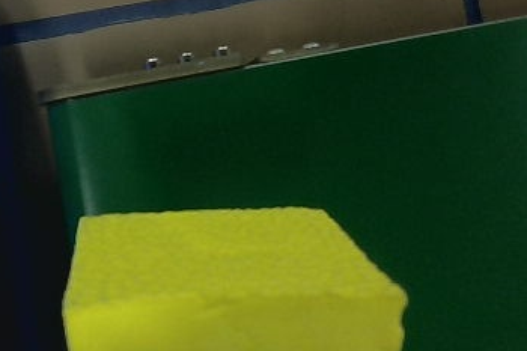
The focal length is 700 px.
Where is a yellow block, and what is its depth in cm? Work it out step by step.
Location: (237, 335)
Opposite edges: (68, 339), (401, 339)
Apparent size = 401 - 68 = 333 px
True size ≈ 6.5 cm
Depth = focal length × true size / apparent size = 700 × 6.5 / 333 = 13.7 cm
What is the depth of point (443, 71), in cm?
27.7
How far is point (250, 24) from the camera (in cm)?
34.6
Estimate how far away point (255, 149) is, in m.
0.273
